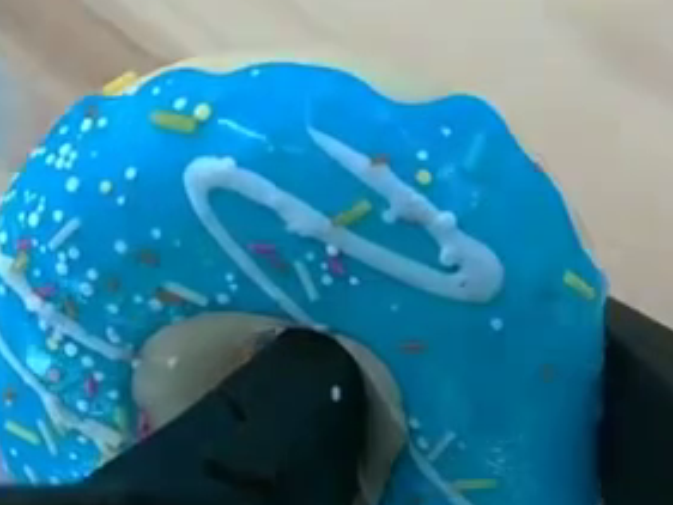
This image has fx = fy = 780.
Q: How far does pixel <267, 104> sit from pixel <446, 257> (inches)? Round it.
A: roughly 1 in
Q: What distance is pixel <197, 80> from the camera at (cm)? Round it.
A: About 9 cm.
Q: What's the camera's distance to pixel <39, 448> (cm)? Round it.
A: About 10 cm from the camera.
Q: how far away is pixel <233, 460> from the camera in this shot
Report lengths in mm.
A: Pixel <233, 460> sits about 63 mm away.
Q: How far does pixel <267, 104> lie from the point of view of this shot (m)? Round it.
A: The depth is 0.08 m.
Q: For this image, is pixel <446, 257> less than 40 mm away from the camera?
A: Nope
